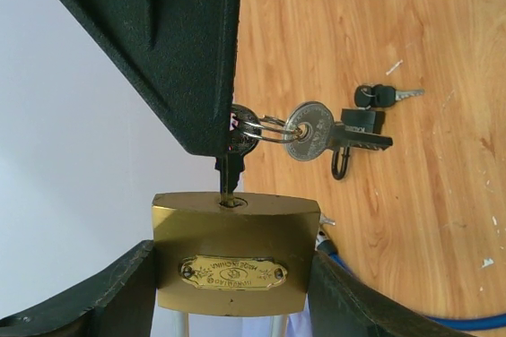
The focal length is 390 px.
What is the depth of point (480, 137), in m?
0.386
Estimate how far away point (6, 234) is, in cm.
61.5
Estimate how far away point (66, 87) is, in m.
0.697
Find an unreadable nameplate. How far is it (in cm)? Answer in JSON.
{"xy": [206, 272], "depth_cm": 13.4}
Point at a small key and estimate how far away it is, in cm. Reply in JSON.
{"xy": [387, 93], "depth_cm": 47.8}
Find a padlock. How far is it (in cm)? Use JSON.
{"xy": [233, 251], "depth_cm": 13.1}
